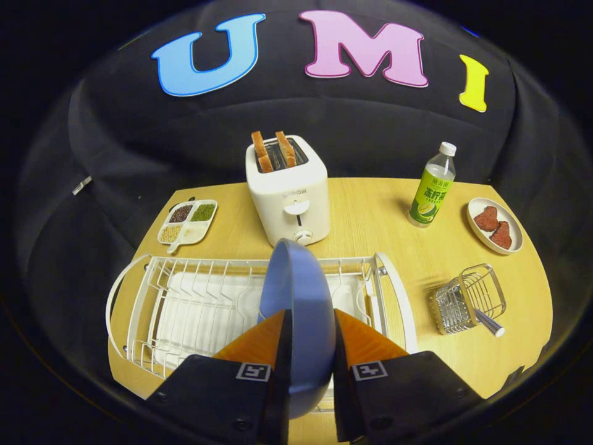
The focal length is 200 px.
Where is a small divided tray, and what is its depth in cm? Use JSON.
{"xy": [184, 232], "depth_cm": 38.0}
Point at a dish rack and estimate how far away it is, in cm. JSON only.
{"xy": [195, 311], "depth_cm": 27.0}
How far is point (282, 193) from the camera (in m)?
0.261
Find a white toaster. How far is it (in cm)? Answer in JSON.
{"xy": [288, 190], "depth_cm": 26.1}
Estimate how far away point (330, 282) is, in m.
0.315
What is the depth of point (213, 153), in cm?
46.5
